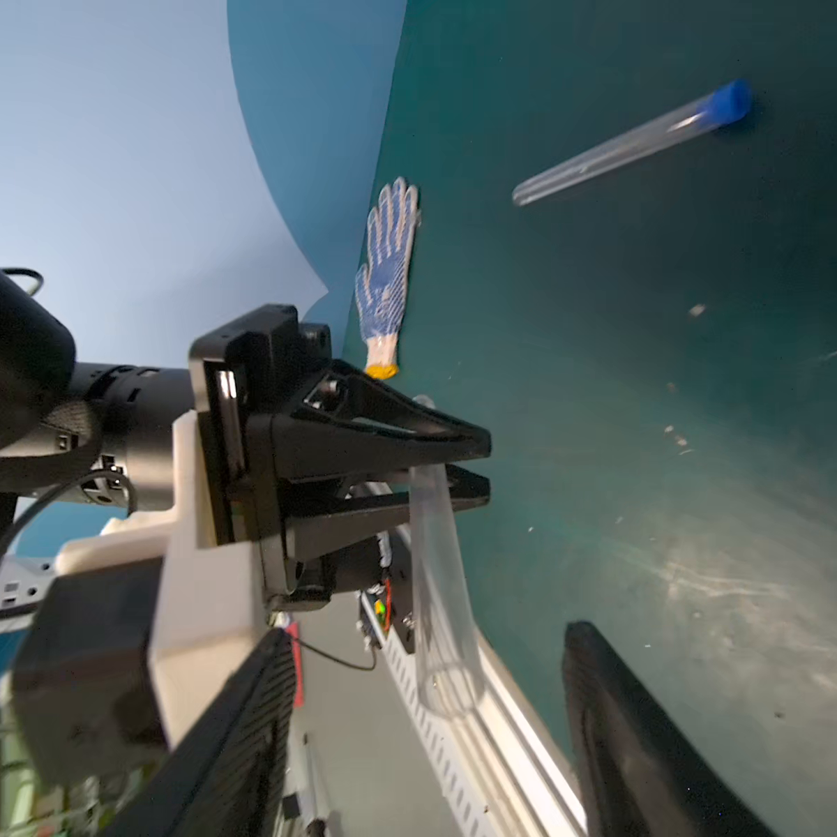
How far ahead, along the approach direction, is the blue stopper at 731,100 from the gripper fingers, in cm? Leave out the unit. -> 18.6
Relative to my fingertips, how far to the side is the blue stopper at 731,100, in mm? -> right: 141
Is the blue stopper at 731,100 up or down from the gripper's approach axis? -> up
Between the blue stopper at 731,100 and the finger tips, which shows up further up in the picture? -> the blue stopper at 731,100
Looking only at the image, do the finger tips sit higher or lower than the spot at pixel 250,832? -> higher
